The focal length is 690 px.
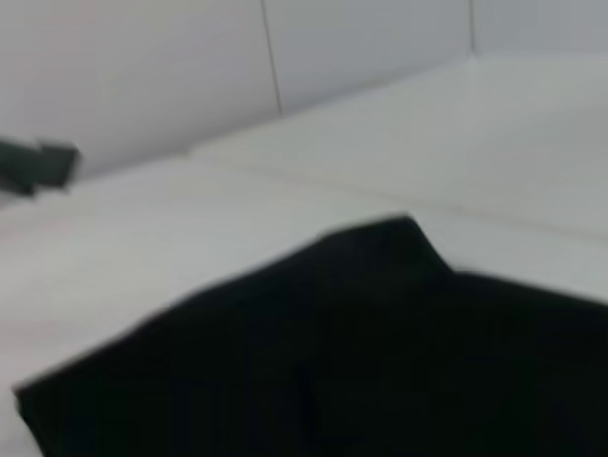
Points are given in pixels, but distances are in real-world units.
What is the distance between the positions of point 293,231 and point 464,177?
164 millimetres

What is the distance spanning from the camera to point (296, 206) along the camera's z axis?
1.938 feet

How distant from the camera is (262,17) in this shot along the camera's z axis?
36.11 inches

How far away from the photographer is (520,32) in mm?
1071

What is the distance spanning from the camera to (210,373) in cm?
35.8

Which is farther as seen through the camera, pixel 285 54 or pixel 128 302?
pixel 285 54

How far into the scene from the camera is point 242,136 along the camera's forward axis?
873mm

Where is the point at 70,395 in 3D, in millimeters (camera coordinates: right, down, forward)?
(-118, 84, 357)

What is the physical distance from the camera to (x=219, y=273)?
48.0 cm

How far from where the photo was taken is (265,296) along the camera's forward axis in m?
0.431

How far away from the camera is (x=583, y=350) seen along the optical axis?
12.87 inches

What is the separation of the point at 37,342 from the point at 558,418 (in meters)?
0.303

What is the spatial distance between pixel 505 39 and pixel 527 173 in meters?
0.593

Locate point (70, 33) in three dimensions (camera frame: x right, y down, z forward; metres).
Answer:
(-0.261, -0.218, 0.782)

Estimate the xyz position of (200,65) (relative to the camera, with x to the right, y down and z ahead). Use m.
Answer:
(-0.132, -0.207, 0.881)

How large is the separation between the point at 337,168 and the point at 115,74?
316 mm

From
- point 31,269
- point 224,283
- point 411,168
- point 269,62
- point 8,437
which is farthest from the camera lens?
point 269,62

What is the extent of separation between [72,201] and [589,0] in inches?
29.45

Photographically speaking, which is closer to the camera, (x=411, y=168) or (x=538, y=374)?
(x=538, y=374)

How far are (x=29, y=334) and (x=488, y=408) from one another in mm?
289

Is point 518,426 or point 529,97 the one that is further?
point 529,97

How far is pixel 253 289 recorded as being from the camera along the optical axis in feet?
1.451

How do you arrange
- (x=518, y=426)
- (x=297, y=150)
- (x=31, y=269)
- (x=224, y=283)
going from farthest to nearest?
(x=297, y=150) → (x=31, y=269) → (x=224, y=283) → (x=518, y=426)
